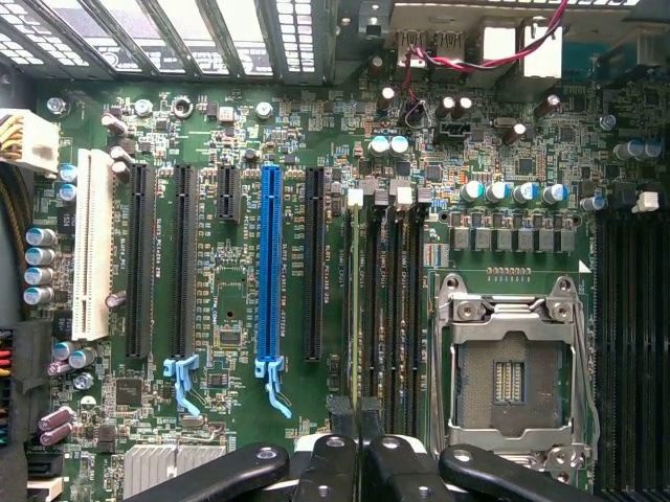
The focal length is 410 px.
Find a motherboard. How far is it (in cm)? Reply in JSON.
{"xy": [257, 255], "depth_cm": 20.1}
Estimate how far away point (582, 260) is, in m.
0.205
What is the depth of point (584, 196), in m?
0.206
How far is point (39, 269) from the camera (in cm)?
19.0
